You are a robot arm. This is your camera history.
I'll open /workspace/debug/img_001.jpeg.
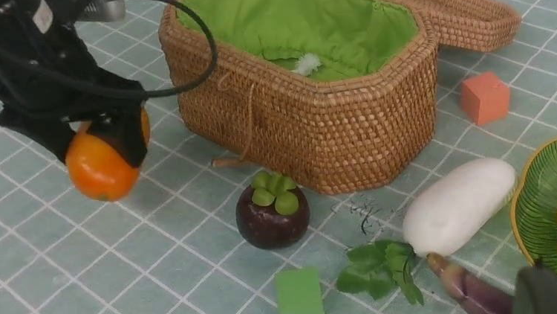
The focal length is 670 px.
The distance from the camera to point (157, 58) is 85.9 centimetres.
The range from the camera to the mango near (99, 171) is 54.7 centimetres.
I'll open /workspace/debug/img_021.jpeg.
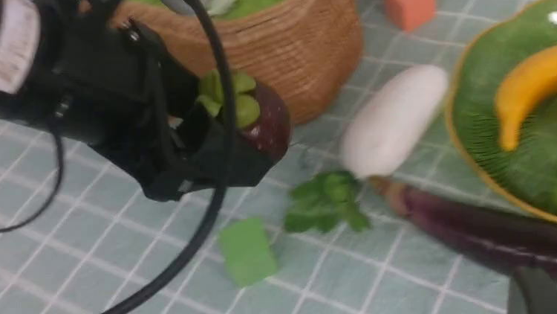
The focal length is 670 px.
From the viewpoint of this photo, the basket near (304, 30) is 54.5 centimetres away.
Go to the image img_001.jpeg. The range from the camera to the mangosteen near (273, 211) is 56.9 centimetres.
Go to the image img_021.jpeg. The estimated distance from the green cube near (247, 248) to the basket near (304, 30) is 18.1 centimetres.
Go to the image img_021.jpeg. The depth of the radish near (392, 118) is 53.3 centimetres.
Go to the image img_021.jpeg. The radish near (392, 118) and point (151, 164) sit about 25.0 centimetres from each other.
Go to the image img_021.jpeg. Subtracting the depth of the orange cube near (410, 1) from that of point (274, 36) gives -11.0 centimetres.
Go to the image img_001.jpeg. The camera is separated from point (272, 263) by 59.2 centimetres.
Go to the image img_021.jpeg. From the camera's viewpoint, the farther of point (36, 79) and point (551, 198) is point (551, 198).
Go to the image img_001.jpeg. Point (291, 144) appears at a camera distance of 61.3 centimetres.
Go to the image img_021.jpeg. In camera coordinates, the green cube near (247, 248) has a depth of 51.0 centimetres.
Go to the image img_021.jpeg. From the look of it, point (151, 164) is 34.0 centimetres from the camera.
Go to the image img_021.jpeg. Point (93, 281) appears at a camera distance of 56.8 centimetres.
